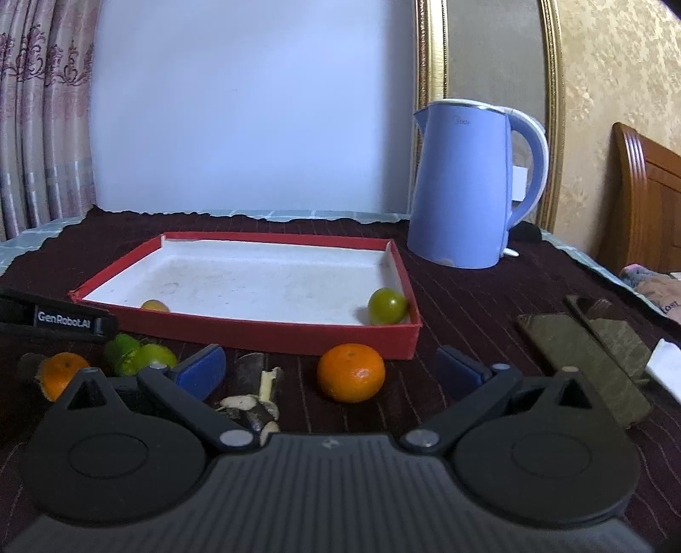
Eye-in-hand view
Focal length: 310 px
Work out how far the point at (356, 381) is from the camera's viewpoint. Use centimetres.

about 18 cm

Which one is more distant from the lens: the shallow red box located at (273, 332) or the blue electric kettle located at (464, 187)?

the blue electric kettle

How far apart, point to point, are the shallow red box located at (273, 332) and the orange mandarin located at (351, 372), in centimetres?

about 7 cm

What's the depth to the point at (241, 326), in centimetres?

about 23 cm

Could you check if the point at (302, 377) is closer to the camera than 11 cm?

no

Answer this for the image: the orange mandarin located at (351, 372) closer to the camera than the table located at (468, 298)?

yes

